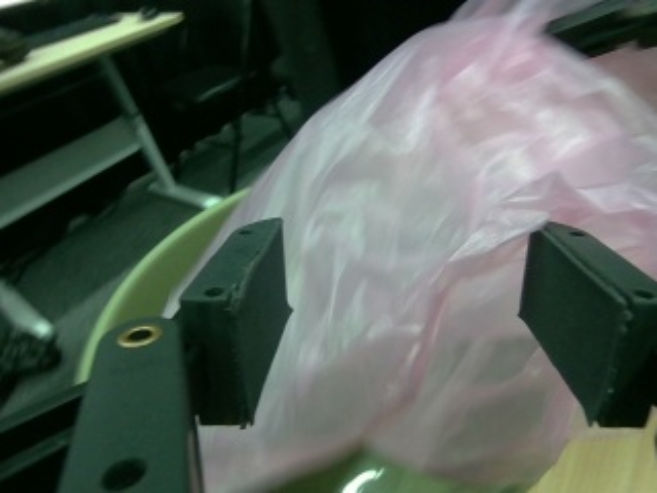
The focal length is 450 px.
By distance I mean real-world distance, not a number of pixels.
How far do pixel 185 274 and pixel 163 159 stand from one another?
6.539 ft

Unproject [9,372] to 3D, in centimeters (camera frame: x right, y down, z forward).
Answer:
(-88.4, 35.2, 131.2)

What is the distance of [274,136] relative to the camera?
232.4cm

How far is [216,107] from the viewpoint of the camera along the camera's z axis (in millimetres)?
1840

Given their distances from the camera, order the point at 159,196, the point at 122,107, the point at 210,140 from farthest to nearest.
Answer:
the point at 210,140 → the point at 159,196 → the point at 122,107

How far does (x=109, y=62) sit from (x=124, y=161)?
0.47 m

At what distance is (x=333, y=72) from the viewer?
4.663 ft

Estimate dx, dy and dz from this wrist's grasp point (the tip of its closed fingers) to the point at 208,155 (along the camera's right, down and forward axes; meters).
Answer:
(-0.621, -0.468, 2.193)

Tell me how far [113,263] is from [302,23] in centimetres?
111.4

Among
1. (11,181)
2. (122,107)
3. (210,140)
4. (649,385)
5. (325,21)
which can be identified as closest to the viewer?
(649,385)

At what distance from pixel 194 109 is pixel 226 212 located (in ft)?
5.55

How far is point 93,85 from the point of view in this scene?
71.97 inches

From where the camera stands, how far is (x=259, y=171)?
205.8cm

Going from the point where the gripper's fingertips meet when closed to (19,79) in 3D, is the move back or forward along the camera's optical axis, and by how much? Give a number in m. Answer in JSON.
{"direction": "forward", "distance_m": 1.135}

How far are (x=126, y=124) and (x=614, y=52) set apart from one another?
200.2cm

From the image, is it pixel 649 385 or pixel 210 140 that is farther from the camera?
pixel 210 140

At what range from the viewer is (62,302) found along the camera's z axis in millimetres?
1629

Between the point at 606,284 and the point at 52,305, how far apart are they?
6.107ft

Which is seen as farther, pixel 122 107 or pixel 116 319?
pixel 122 107

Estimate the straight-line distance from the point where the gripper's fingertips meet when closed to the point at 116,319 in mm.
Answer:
160

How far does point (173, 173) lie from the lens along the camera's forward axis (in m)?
2.14

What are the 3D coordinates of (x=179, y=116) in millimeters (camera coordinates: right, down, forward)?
(-659, -583, 2043)

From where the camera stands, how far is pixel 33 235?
187.9 cm

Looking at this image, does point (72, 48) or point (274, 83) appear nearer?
point (72, 48)

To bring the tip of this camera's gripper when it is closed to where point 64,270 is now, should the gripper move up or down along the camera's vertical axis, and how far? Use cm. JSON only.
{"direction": "down", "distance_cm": 8.4}

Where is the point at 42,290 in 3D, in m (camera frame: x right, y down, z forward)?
(-1.043, 0.162, 1.714)

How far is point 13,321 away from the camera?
5.142 feet
